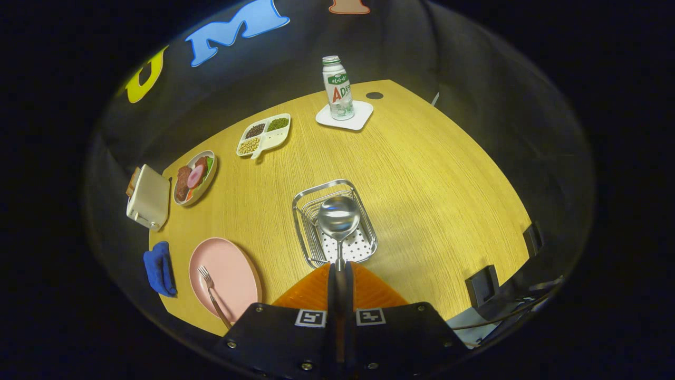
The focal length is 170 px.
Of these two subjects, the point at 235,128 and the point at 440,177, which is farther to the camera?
the point at 235,128

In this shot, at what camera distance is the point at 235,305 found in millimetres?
214

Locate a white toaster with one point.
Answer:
(148, 197)

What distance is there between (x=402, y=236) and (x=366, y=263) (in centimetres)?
7.6

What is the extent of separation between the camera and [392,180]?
0.311m

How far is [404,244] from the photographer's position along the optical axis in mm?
253

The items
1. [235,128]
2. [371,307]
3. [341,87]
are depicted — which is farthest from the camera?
[235,128]

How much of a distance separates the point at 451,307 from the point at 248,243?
390mm

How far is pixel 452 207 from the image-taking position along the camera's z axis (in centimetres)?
27.1

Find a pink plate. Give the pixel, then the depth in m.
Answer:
[232,264], 0.251 m

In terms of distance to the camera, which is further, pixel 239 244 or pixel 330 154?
pixel 330 154

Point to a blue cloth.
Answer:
[158, 268]

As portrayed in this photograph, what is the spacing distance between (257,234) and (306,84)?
574mm

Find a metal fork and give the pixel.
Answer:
(210, 286)

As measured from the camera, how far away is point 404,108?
41.9 centimetres

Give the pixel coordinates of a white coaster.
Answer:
(361, 119)

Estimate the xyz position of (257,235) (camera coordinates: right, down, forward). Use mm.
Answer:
(-157, 81, 288)

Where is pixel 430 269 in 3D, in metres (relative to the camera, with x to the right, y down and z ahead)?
(0.140, 0.133, 0.226)

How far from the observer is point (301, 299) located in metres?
0.084

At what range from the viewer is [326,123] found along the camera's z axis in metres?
0.405

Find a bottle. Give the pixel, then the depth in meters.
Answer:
(337,88), 0.318 meters

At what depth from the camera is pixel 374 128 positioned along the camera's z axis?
1.266 feet

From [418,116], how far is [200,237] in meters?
0.668
